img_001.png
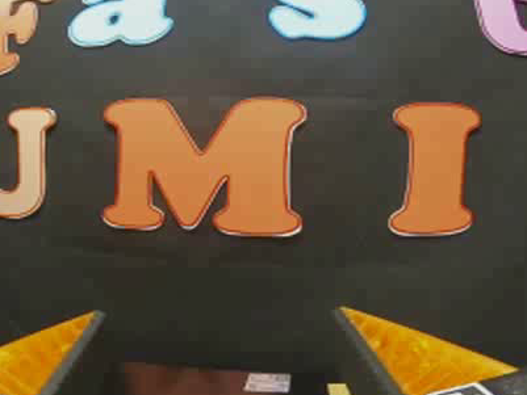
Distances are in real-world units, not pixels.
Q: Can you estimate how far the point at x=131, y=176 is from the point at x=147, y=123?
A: 12.0 cm
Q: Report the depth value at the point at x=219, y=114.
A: 77.5 cm
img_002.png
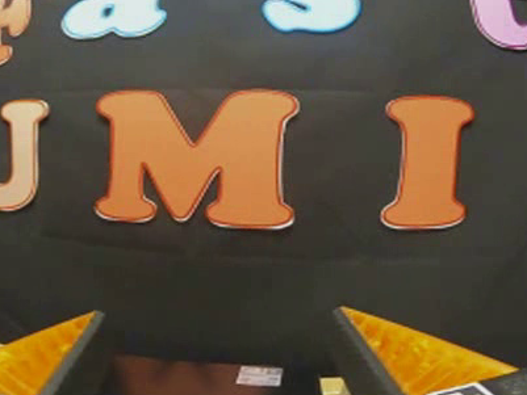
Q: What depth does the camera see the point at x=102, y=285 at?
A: 81.7 cm
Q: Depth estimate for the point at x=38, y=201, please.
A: 81.4 cm
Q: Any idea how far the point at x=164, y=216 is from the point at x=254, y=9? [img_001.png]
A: 49.4 cm
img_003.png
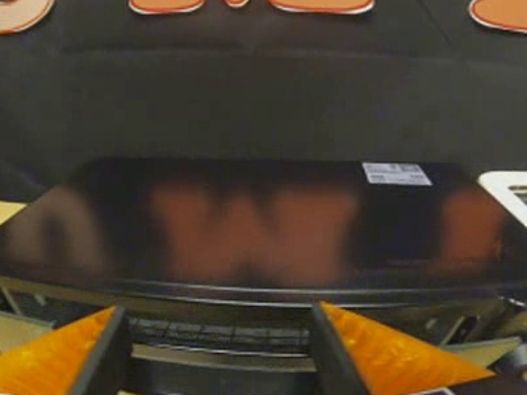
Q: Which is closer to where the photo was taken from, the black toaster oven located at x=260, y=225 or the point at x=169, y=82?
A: the black toaster oven located at x=260, y=225
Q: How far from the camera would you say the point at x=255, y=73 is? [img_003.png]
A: 64.8 cm
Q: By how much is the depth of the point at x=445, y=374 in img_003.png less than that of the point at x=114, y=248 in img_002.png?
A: 70.9 cm
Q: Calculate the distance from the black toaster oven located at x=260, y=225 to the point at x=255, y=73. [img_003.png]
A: 45.7 cm
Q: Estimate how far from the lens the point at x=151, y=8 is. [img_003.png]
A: 60.5 cm
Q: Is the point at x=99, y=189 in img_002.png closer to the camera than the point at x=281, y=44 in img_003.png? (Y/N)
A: N
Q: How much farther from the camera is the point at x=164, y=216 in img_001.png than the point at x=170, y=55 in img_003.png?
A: 15.4 cm
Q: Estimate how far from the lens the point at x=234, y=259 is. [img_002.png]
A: 79.1 cm
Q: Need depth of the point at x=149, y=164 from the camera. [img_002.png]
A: 78.6 cm
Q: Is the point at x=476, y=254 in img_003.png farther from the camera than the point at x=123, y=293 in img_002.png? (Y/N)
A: N
